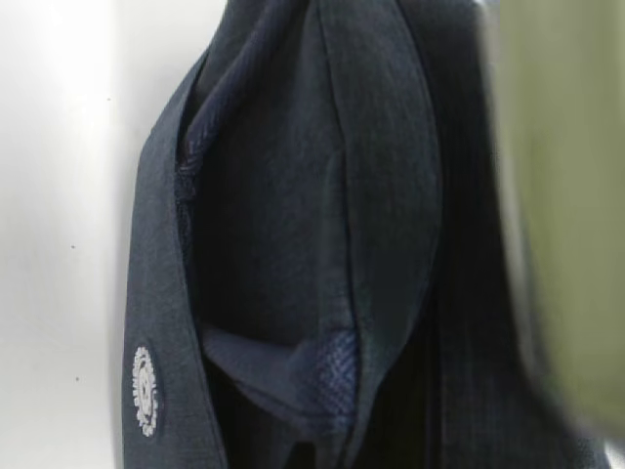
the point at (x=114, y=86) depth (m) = 0.33
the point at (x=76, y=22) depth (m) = 0.34
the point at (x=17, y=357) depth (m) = 0.27
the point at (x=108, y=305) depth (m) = 0.29
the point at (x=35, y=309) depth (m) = 0.28
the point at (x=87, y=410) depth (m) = 0.27
